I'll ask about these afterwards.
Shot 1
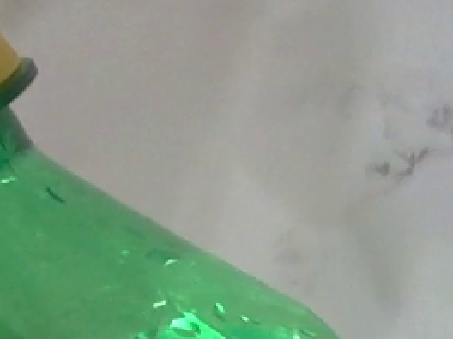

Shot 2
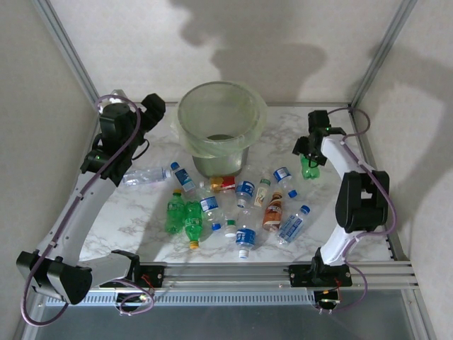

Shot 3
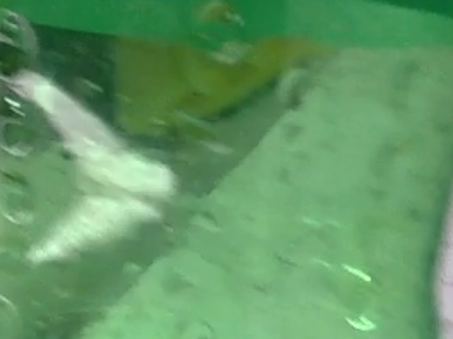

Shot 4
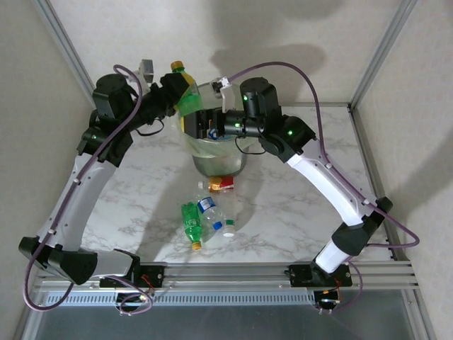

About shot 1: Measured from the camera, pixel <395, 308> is 19.0 cm away.
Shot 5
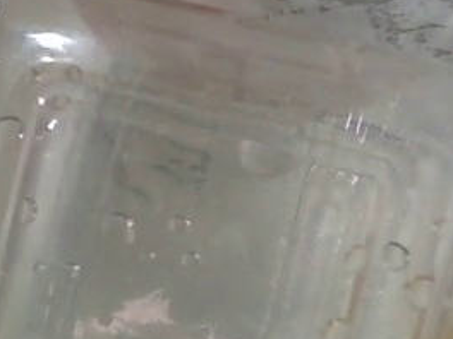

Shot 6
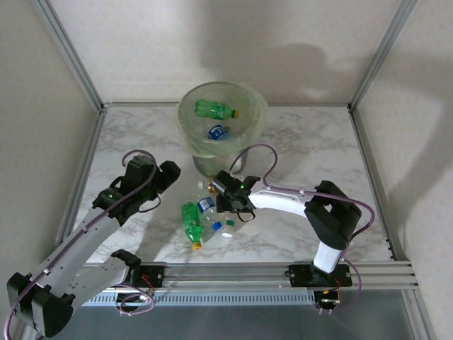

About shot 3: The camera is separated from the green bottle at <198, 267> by 7.1 cm.
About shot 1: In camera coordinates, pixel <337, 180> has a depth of 18.5 cm.
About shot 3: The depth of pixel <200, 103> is 6.3 cm.
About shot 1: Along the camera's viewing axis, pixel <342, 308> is 18.9 cm out.
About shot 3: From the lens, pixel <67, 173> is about 6.9 cm away.
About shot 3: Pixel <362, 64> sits 6.4 cm from the camera.
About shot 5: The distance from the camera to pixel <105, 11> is 10.9 cm.
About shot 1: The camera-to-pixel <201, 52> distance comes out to 18.0 cm.
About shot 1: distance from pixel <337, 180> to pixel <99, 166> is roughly 6.4 cm
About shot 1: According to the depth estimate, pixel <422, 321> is 19.0 cm from the camera.
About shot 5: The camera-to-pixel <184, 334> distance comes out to 11.7 cm.
